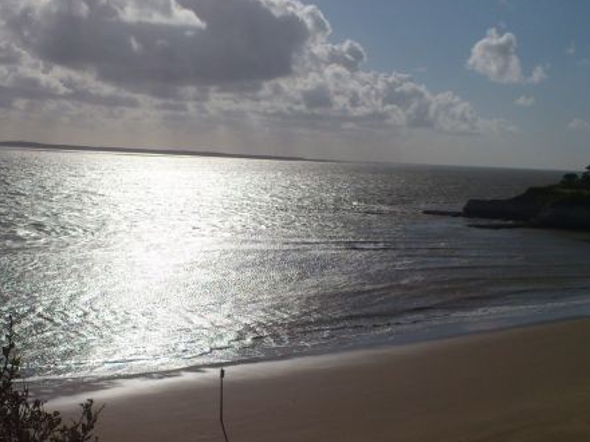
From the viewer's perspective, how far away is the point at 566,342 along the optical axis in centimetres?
2637

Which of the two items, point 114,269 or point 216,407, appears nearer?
point 216,407

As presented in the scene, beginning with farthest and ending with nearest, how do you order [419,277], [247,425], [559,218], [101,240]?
1. [559,218]
2. [101,240]
3. [419,277]
4. [247,425]

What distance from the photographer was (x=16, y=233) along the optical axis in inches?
1911

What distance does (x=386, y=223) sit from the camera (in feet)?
249

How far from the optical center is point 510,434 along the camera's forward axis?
15614 mm

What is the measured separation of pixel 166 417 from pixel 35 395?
444 cm

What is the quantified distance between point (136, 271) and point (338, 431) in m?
24.5

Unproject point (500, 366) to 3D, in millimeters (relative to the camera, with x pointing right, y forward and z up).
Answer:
(7155, 22725, -5091)

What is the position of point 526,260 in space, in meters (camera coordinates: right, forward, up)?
(17.82, 51.23, -3.14)

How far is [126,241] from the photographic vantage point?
50.0m

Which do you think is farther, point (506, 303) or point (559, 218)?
point (559, 218)

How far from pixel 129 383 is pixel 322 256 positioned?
94.6ft

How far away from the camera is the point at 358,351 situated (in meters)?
24.6

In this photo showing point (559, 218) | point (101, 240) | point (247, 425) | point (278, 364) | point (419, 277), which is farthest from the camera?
point (559, 218)

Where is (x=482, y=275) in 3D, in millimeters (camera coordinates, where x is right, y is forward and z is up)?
(12258, 43292, -3629)

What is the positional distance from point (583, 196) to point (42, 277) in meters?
69.1

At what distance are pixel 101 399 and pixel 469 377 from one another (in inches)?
464

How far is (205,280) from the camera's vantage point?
122 ft

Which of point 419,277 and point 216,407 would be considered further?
point 419,277

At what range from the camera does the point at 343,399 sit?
1875cm

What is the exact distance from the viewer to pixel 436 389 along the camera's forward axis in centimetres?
1993

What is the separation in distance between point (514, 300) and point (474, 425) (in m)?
21.3
